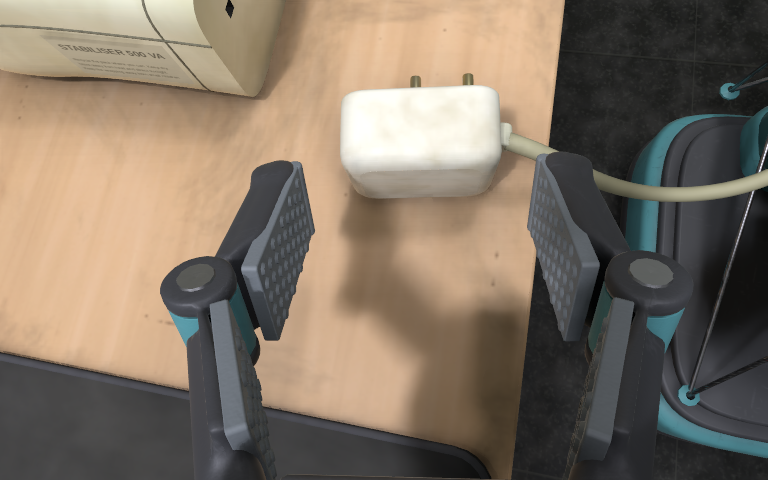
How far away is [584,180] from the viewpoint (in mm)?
122

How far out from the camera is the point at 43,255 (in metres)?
0.21

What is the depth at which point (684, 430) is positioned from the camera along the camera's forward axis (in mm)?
712

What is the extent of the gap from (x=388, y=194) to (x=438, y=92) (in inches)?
1.75

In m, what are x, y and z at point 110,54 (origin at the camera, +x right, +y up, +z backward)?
(-0.104, 0.070, -0.193)

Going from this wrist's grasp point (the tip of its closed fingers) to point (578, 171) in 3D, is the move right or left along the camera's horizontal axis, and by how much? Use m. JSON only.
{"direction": "right", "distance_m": 0.039}

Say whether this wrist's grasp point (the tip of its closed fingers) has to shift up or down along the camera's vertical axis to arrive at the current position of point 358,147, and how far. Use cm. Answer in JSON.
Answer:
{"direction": "up", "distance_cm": 2.3}

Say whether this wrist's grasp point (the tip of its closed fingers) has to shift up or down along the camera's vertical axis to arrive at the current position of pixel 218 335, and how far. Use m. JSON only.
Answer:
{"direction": "down", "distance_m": 0.024}

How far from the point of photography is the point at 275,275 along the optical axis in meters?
0.12

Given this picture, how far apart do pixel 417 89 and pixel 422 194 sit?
42 millimetres

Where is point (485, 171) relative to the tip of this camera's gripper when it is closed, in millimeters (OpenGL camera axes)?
(24, 16, -27)

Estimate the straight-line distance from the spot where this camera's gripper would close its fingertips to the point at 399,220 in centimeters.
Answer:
6.0

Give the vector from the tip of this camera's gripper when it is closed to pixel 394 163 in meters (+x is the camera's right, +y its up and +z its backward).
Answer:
(-0.006, 0.018, -0.023)

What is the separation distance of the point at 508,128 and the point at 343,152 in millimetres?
55

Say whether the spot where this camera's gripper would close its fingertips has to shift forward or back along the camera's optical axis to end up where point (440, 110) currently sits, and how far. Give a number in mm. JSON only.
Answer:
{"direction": "forward", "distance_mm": 22}

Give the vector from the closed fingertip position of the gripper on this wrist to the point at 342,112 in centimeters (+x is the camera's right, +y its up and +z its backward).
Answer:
(-2.2, 3.5, -2.9)

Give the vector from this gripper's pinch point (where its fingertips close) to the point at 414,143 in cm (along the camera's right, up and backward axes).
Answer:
(0.0, 2.3, -2.1)

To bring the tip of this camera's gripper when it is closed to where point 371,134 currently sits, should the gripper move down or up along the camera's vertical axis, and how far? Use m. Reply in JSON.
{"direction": "up", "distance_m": 0.027}

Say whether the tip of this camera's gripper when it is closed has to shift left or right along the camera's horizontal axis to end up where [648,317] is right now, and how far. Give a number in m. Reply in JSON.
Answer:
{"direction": "right", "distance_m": 0.039}

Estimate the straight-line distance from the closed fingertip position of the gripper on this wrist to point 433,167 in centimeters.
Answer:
2.9
